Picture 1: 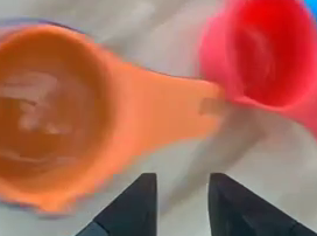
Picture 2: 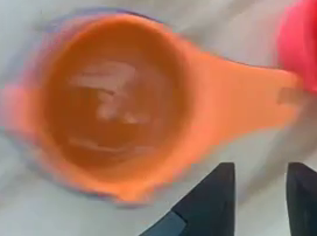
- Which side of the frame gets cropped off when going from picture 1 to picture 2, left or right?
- Right.
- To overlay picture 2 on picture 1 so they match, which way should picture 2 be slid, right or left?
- Left.
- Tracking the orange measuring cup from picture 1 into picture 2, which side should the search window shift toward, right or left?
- Right.
